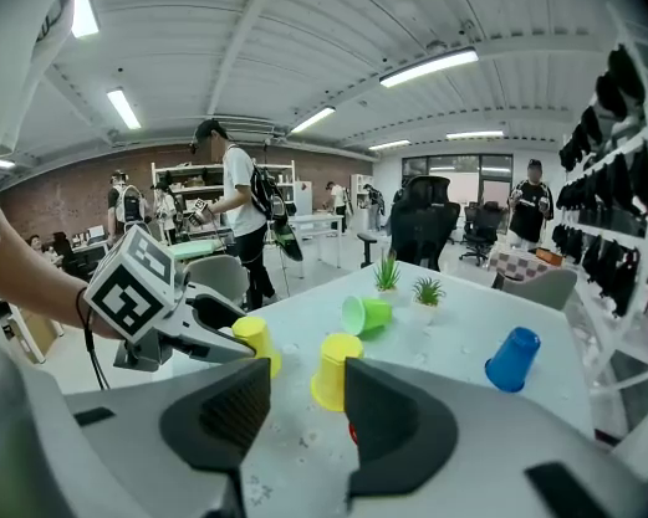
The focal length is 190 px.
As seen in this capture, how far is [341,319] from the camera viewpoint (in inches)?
14.53

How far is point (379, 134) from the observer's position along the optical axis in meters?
4.232

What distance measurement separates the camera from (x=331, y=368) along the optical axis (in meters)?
0.181

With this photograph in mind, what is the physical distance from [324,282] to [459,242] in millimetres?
4217

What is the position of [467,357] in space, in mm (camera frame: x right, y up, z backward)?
(241, -160, -251)

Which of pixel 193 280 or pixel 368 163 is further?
pixel 368 163

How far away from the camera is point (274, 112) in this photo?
3083 millimetres

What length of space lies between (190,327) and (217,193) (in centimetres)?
423.3

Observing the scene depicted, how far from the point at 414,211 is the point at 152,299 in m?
1.184

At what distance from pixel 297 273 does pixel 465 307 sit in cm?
244.4

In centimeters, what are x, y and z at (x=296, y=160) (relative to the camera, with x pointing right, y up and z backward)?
(-67.7, 256.1, -452.6)

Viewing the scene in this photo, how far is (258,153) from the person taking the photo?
3969 mm

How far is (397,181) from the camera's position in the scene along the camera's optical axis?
218.14 inches

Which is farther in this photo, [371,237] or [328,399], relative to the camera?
[371,237]

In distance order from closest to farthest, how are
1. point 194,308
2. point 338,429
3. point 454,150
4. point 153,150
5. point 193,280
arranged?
point 338,429, point 194,308, point 193,280, point 153,150, point 454,150

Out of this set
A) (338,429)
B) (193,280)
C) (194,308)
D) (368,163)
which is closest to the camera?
(338,429)

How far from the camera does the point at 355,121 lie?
3756mm

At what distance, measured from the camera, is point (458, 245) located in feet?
14.290

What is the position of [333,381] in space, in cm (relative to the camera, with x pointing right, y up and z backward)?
(1.3, -13.4, -18.2)

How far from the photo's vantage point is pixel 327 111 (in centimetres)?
262.8

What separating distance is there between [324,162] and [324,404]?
5570mm

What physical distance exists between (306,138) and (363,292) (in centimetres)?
524.0

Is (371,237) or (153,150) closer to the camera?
(371,237)
